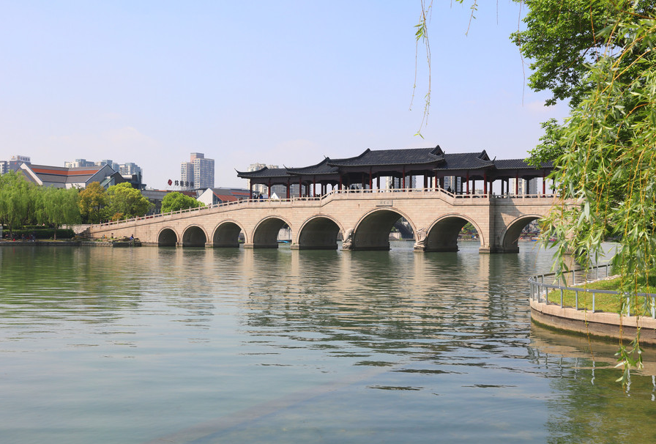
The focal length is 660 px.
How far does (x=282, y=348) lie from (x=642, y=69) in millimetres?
10051

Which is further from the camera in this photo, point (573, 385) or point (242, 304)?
point (242, 304)

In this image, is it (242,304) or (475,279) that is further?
(475,279)

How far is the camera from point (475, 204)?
52594 mm

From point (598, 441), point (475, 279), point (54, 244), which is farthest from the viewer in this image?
point (54, 244)

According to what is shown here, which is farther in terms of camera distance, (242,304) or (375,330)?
(242,304)

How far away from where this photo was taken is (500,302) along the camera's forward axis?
66.3 feet

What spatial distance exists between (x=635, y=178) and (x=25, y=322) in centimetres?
1428

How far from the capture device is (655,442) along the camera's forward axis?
276 inches

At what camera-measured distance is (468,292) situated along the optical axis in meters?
23.3

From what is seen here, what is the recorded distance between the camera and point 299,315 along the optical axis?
17.2 metres

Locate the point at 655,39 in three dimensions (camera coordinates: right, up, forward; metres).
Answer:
(2.87, 1.59, 5.79)

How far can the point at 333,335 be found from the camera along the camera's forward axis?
45.8 feet

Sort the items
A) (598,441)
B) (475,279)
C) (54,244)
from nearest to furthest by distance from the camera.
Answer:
(598,441) → (475,279) → (54,244)

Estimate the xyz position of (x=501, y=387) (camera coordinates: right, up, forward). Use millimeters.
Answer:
(2465, -2361, 9328)

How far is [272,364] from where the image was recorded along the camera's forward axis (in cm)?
1088

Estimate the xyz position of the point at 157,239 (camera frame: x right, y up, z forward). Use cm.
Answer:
(-1818, -183, 6947)

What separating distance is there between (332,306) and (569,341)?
7.58 m

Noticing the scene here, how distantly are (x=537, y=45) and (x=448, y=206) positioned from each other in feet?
111

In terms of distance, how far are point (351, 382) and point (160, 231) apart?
2467 inches

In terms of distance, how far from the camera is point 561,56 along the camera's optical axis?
20176 millimetres

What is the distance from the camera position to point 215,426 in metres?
7.49

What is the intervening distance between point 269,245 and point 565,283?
61834mm
